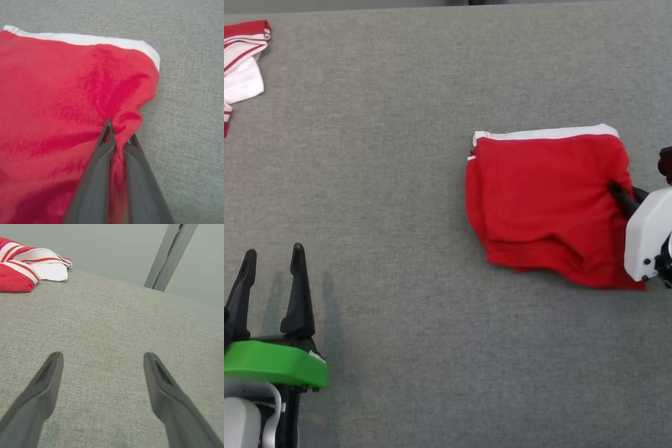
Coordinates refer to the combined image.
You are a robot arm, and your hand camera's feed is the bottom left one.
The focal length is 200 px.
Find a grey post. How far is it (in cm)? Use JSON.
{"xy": [175, 243], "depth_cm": 58.8}
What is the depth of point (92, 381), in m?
0.171
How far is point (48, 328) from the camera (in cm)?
20.6
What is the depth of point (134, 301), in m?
0.302
